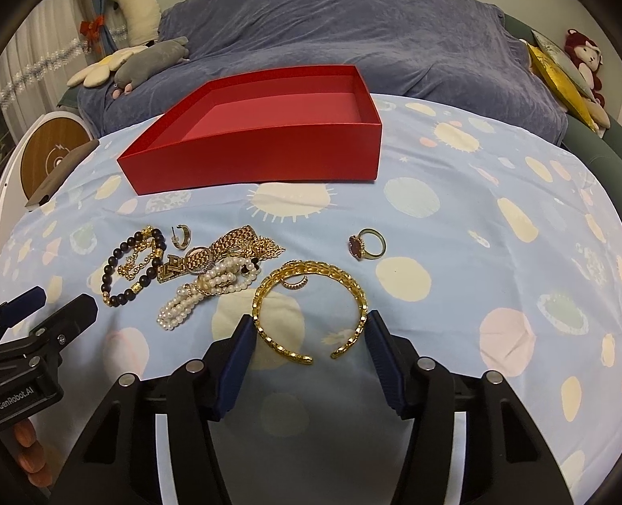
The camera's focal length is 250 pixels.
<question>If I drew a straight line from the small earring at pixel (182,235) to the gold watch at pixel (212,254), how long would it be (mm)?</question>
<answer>Taking depth into account, the small earring at pixel (182,235) and the gold watch at pixel (212,254) are 37 mm apart.</answer>
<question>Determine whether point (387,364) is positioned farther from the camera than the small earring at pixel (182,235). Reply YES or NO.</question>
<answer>NO.</answer>
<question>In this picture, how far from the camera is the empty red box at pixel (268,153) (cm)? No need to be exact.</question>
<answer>The depth of the empty red box at pixel (268,153) is 17 cm.</answer>
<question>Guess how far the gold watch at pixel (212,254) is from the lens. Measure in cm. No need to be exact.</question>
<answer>The distance between the lens and the gold watch at pixel (212,254) is 15 cm.</answer>
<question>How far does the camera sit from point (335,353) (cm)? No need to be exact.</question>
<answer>Point (335,353) sits 11 cm from the camera.</answer>
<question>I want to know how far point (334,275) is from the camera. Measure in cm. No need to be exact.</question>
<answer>From the lens, point (334,275) is about 14 cm away.</answer>
